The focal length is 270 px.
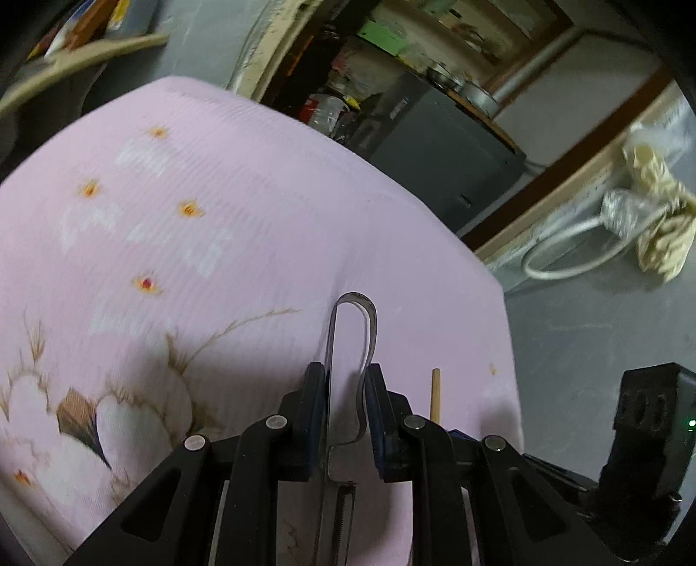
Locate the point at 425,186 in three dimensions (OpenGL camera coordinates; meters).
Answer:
(0.295, 0.422, -0.873)

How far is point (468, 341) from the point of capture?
0.688 feet

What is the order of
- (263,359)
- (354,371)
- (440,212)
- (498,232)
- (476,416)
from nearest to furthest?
1. (263,359)
2. (354,371)
3. (476,416)
4. (498,232)
5. (440,212)

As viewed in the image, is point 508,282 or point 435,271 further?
point 508,282

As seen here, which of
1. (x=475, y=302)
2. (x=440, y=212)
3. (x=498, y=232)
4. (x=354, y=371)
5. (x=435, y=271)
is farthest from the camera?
(x=440, y=212)

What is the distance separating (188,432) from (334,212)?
0.158 meters

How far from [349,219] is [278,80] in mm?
524

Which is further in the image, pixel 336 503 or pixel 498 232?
pixel 498 232

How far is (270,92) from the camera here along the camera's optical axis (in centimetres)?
44.2

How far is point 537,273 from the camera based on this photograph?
1.717ft

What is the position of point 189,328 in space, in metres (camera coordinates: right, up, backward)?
(-0.064, -0.010, -0.098)

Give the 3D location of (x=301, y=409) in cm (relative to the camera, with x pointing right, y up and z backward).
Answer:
(-1.4, -3.5, -8.4)

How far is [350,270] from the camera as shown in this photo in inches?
6.43

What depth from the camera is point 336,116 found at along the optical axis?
3.698 feet

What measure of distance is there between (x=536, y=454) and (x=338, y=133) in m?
1.558

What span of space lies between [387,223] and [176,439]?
201 millimetres

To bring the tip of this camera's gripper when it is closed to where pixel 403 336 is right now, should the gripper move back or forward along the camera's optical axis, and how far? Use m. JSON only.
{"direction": "forward", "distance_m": 0.036}

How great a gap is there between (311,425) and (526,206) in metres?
0.742

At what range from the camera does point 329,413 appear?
0.116 meters

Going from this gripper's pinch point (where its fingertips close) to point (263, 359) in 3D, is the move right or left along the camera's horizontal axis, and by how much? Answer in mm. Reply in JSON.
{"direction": "left", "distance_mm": 35}

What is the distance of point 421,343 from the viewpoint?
6.82 inches

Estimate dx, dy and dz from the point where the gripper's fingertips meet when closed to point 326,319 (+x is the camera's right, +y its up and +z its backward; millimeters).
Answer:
(-9, 26, -8)

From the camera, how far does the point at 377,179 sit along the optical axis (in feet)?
0.758

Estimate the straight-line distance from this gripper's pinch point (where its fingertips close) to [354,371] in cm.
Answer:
0.7

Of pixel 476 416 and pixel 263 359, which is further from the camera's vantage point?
pixel 476 416

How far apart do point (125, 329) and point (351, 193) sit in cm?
17.9

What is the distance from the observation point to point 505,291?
27.31 inches
